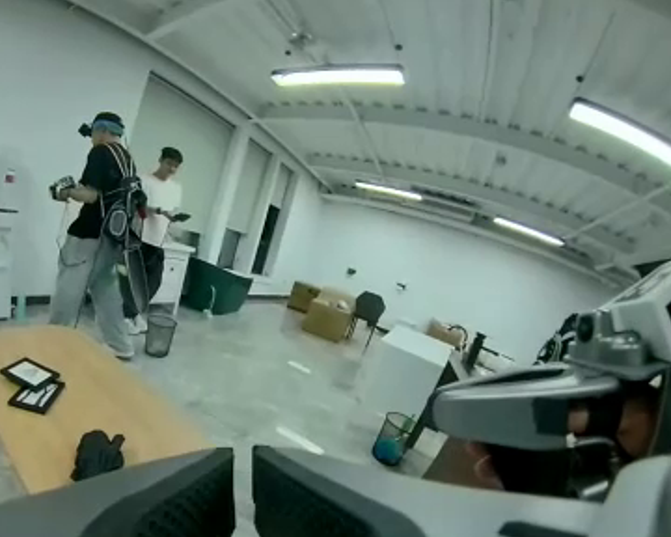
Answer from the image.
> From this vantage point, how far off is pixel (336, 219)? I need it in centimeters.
approximately 623.0 cm
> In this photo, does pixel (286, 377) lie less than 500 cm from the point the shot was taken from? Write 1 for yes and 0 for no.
1
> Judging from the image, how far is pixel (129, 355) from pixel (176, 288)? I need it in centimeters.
approximately 121.6 cm
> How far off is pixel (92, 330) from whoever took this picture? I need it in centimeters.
approximately 154.6 cm
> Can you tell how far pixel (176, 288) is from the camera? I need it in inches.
approximately 100.5 in
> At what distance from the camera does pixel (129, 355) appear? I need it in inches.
approximately 56.4 in
